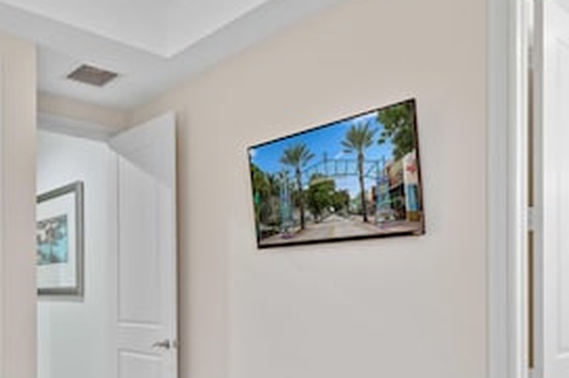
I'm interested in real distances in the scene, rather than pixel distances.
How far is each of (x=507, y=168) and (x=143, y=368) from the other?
92.5 inches

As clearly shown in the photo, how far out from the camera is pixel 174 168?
3406 millimetres

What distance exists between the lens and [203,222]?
3.37 m

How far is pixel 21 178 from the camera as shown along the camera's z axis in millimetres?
2710

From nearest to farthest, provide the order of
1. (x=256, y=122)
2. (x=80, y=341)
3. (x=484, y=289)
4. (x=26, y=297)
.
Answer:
1. (x=484, y=289)
2. (x=26, y=297)
3. (x=256, y=122)
4. (x=80, y=341)

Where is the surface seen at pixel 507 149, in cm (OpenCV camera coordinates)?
(75, -12, 224)

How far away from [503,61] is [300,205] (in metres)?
1.01

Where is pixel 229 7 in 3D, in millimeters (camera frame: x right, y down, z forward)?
(-288, -841, 2911)

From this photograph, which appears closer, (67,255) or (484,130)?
(484,130)

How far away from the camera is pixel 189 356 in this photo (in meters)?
3.34

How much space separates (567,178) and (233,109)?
5.33 ft

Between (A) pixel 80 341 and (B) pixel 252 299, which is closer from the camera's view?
(B) pixel 252 299

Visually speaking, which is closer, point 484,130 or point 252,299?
point 484,130

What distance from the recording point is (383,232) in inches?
99.8

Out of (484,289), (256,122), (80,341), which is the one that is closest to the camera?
(484,289)

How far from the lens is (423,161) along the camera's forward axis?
248 centimetres

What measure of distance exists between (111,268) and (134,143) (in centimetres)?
86

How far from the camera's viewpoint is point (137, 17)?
306 centimetres

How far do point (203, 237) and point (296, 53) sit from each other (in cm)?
111

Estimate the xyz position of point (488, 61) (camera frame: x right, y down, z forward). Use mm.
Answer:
(701, -431, 2336)

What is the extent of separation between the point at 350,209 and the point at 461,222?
1.62ft

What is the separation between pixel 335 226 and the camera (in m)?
2.70

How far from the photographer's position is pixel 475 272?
7.45 feet
